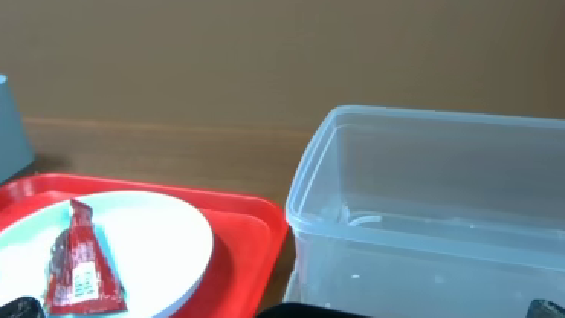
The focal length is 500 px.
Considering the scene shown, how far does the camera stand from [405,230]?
0.430m

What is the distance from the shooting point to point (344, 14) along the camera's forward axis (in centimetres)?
56.1

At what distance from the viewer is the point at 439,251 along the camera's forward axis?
10.00 inches

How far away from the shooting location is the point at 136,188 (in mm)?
489

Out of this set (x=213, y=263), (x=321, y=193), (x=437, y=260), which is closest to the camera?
(x=437, y=260)

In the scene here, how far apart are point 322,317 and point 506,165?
20.8cm

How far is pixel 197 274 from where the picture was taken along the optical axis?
0.357 meters

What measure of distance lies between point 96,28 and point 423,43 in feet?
1.328

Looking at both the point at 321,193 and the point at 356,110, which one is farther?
the point at 356,110

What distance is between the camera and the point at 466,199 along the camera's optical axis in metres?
0.429

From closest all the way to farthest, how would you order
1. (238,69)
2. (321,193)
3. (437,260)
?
(437,260) < (321,193) < (238,69)

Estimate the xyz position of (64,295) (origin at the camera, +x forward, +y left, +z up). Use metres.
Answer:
(0.344, 0.150, -0.094)

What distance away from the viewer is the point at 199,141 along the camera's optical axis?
0.610m

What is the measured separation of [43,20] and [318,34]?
359mm

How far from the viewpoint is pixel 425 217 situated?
1.453 feet

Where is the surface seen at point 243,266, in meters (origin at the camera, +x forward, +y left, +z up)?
(0.396, 0.031, -0.085)

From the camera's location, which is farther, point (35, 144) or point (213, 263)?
point (35, 144)

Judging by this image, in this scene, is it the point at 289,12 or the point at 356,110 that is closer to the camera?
the point at 356,110

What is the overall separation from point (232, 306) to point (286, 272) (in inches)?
1.90

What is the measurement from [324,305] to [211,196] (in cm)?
19.2

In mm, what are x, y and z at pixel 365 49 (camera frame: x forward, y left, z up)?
(575, -97, 128)

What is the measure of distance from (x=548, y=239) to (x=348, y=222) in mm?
166

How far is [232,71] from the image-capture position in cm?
61.8
